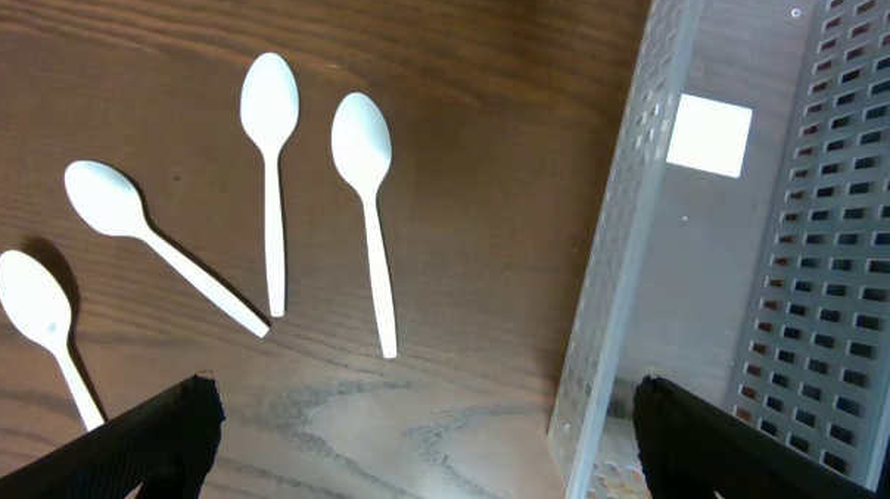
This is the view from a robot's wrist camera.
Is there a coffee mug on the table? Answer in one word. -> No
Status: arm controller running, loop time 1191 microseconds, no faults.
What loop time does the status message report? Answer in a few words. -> 1191 microseconds
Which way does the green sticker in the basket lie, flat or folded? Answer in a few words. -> It's white, not green, and flat.
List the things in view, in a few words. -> Spoons, a plastic basket, a wooden surface, gripper fingers
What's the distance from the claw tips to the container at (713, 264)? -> roughly 0.276 m
